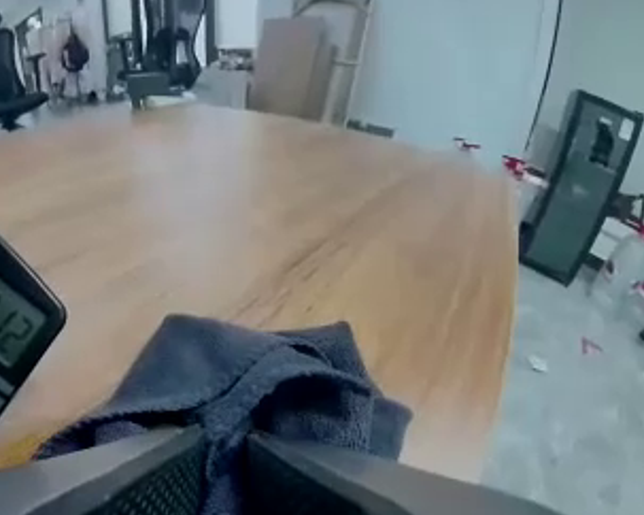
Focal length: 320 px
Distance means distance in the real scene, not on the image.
Prompt: Give an estimate of the distance between point (341, 79) and point (149, 296). Spell it out.
Response: nine feet

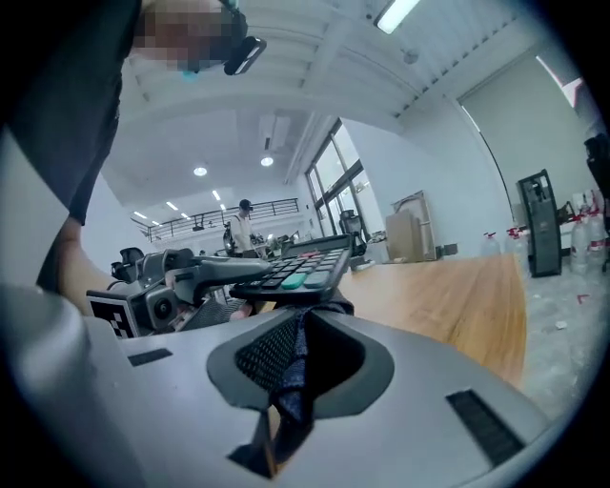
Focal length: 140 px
Prompt: Give an estimate of the distance between point (381, 241) and point (366, 236). Spell it out.
Response: four feet

